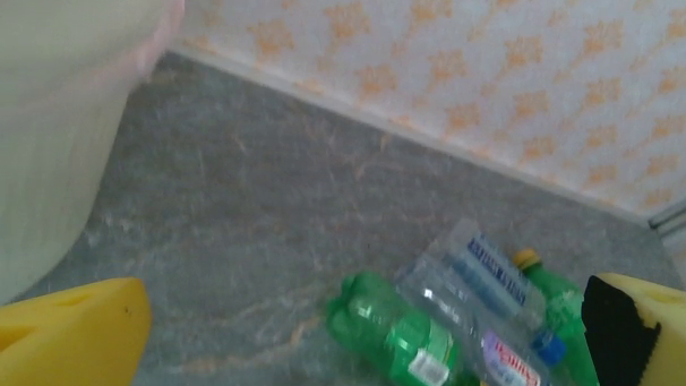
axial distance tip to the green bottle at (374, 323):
17.7 centimeters
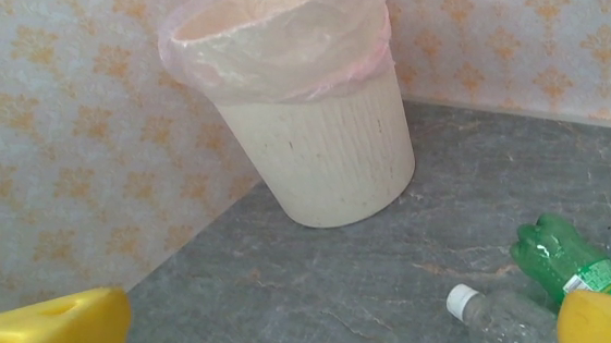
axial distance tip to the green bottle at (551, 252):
23.3 centimeters
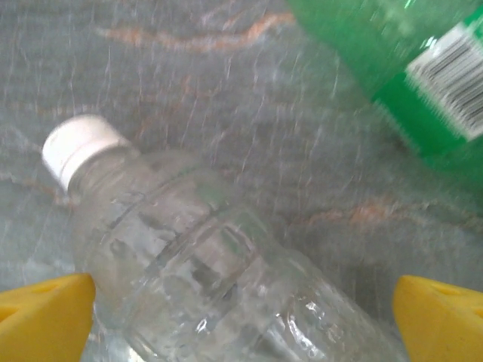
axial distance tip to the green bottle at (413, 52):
3.4 centimeters
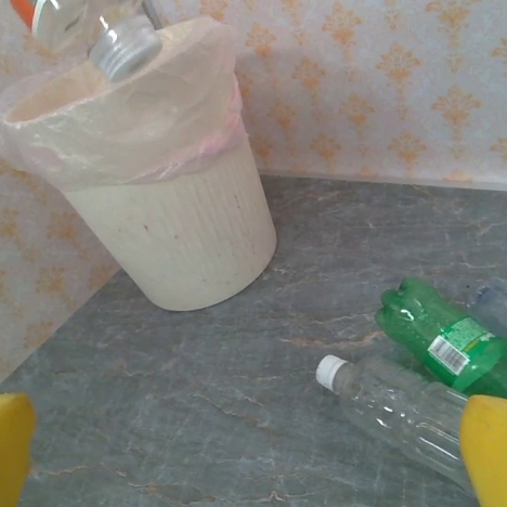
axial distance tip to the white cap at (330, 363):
23.8 centimeters
